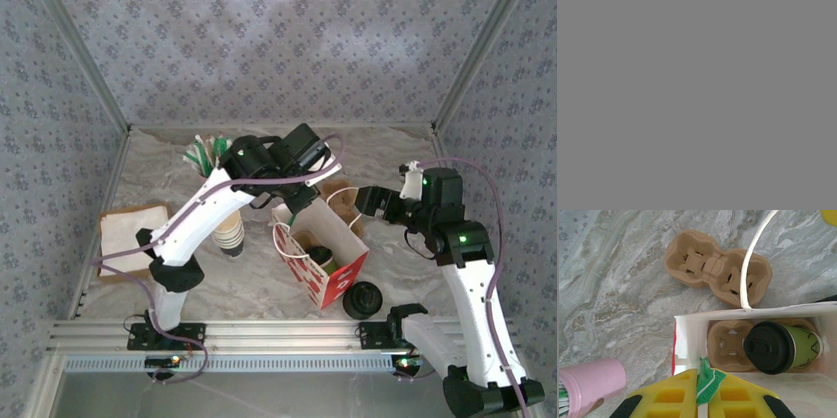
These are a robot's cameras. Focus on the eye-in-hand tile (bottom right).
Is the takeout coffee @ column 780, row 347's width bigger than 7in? No.
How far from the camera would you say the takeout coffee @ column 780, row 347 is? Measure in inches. 10.0in from the camera.
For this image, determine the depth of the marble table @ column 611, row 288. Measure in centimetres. Somewhere near 46.7cm.
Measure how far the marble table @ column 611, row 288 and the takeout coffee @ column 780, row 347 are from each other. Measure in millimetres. Approximately 441mm.
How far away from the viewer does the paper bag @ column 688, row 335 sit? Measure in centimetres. Roughly 16.2cm.
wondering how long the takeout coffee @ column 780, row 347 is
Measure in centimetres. close to 13.2cm
